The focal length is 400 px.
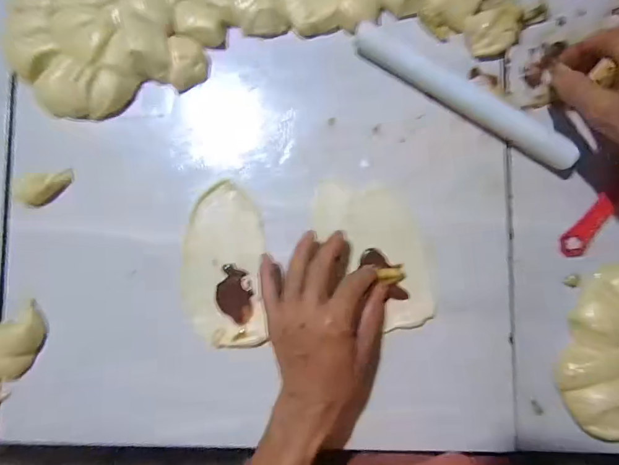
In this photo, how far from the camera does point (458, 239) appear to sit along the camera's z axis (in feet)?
1.303

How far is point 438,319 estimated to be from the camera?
41.7 cm

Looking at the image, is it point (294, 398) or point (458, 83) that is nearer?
point (294, 398)

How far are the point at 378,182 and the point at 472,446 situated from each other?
0.885ft

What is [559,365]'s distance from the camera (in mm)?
369

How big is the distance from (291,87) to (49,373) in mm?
378

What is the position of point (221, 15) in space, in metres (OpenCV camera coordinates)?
(-0.088, -0.215, 0.395)

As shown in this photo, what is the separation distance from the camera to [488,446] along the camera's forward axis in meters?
0.377

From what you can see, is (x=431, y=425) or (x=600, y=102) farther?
(x=431, y=425)

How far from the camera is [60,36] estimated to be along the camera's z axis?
1.286 feet

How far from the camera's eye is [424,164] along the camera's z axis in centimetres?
39.0

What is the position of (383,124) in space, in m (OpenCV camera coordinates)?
(0.072, -0.106, 0.390)

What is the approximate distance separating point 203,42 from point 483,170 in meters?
0.304

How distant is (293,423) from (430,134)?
0.289 m

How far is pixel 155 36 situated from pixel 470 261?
0.378m

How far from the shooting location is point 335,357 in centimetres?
31.8

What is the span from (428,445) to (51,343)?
15.52 inches

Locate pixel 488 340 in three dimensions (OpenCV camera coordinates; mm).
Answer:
(174, 105, 389)

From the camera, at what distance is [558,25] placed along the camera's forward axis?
38.7 cm

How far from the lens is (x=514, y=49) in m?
0.389
